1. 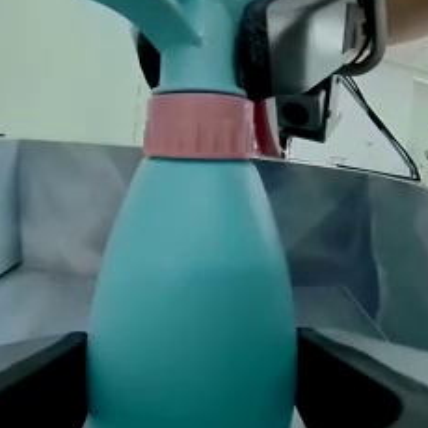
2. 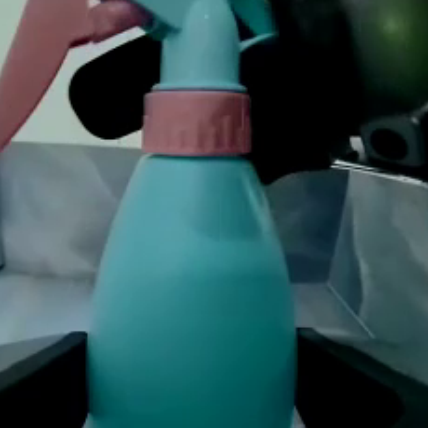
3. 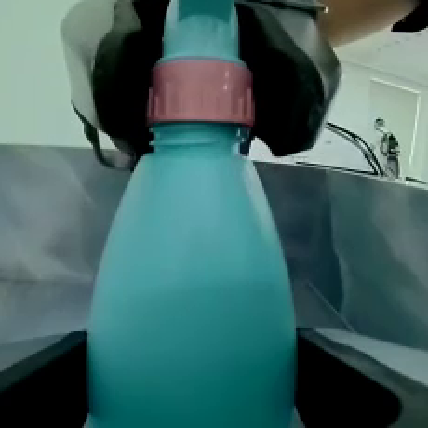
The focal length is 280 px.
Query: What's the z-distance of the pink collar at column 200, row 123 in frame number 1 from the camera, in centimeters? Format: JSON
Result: {"answer_cm": 8.3}
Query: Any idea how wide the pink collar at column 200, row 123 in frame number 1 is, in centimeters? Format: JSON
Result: {"answer_cm": 2.1}
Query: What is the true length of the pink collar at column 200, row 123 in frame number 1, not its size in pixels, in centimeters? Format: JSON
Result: {"answer_cm": 3.5}
